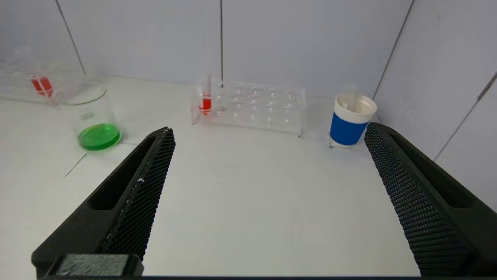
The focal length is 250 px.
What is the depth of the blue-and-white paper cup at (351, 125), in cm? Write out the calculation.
True span ≈ 10.6 cm
Edge pixels: (348, 147), (357, 94)
Span in pixels = √((357 - 348)² + (147 - 94)²) = 54 px
Depth = focal length × true span / span in pixels = 250 × 10.6 / 54 = 49.1 cm
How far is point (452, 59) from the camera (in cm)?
37.8
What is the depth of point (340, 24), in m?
0.55
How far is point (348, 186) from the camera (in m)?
0.43
